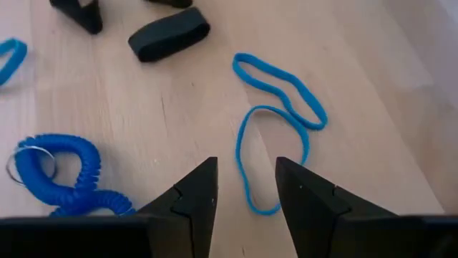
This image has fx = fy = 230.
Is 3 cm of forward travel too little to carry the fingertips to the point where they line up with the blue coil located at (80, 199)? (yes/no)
No

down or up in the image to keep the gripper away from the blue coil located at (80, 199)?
up

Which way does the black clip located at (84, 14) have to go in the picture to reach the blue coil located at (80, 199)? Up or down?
down

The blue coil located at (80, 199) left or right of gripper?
left

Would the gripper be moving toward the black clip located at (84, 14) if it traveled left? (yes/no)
Yes

